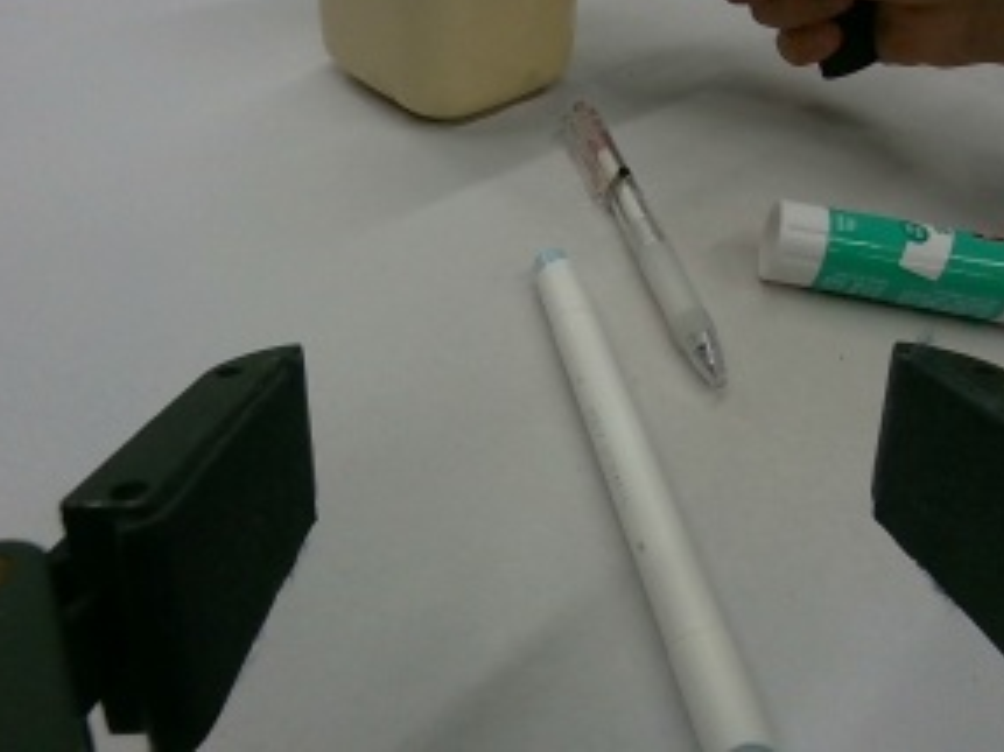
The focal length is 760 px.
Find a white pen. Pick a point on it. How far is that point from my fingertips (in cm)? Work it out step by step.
Where the fingertips would meet: at (604, 376), depth ≈ 11.2 cm
White pen: at (722, 708), depth ≈ 13.3 cm
Ahead = object depth - fingertip depth = 13.3 - 11.2 = 2.1 cm
Right of the fingertips ≈ 2.3 cm
Down from the fingertips ≈ 6.0 cm
Total distance = √(ahead² + right² + down²) = √(2.1² + 2.3² + 6.0²) = 6.8 cm
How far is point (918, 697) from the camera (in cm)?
14.6
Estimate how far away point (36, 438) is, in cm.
16.8
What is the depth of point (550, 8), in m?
0.28
